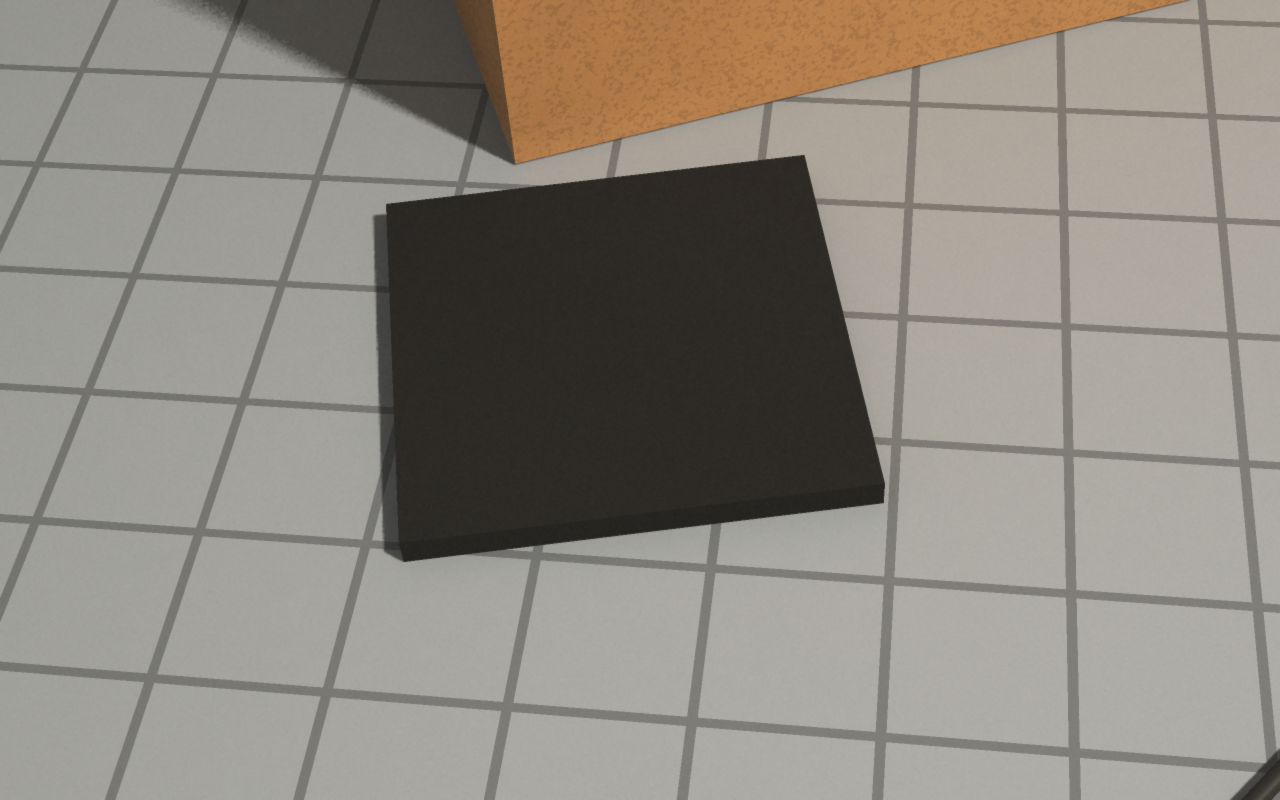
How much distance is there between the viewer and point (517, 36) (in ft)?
1.563

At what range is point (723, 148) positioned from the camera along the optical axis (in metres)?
0.507

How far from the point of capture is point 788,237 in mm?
475

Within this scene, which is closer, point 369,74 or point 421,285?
point 421,285

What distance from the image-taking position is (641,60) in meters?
0.493

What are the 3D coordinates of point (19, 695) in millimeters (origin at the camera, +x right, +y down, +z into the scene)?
(-131, 62, 410)

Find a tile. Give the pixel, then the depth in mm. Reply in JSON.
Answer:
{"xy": [620, 360], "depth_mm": 452}

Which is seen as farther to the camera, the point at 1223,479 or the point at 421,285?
the point at 421,285

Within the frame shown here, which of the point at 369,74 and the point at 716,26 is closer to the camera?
the point at 716,26

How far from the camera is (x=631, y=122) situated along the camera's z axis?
50.8 centimetres

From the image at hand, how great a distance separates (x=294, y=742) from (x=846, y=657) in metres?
0.115

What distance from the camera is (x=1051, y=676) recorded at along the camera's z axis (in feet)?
1.311

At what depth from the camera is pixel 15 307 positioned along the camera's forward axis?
1.588ft

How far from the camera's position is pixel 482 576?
42.4 centimetres

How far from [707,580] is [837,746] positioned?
49mm

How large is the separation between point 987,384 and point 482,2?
6.19 inches

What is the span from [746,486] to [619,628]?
4.3 cm

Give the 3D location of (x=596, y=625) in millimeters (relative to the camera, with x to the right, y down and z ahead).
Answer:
(-9, 48, 414)
